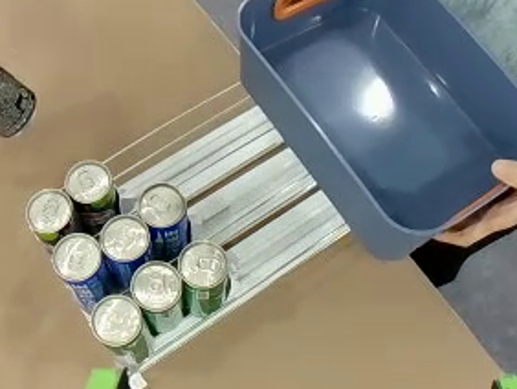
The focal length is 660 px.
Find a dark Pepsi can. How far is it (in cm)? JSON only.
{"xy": [125, 239], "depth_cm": 66.0}
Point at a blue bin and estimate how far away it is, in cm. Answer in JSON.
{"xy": [382, 92], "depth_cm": 70.3}
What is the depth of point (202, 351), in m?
0.76
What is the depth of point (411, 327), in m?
0.80
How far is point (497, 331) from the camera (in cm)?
177.3
